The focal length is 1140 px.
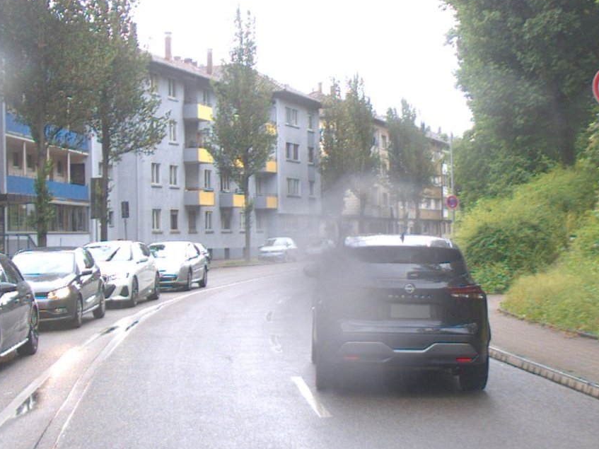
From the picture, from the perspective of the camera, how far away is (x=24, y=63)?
40179mm

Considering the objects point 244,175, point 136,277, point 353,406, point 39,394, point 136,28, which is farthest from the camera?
point 244,175

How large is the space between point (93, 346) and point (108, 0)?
1000 inches

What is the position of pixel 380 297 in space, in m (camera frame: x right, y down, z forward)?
(0.78, 0.67, 10.96)

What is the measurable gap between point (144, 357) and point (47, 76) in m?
26.7

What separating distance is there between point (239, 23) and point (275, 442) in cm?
6215

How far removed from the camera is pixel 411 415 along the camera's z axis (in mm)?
10453

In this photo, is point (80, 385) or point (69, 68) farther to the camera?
point (69, 68)

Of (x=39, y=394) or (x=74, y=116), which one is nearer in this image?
(x=39, y=394)

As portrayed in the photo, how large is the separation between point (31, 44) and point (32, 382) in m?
29.1

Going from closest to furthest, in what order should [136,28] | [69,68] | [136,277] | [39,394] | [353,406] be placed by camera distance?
[353,406], [39,394], [136,277], [69,68], [136,28]

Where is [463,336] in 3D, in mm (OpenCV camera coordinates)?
(1590, 1037, 11033)

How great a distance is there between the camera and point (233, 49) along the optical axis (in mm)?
69982

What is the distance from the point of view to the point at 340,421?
1067 centimetres

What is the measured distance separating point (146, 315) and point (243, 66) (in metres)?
47.1

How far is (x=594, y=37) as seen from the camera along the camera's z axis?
4383cm

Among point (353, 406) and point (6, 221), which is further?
point (6, 221)

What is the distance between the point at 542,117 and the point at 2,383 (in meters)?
31.8

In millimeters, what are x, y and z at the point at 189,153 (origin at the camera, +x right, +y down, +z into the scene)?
(-7139, -4393, 74898)

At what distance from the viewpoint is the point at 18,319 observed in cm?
1461

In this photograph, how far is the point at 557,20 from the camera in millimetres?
39205

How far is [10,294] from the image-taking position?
46.9 ft

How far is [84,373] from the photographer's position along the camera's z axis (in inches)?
548
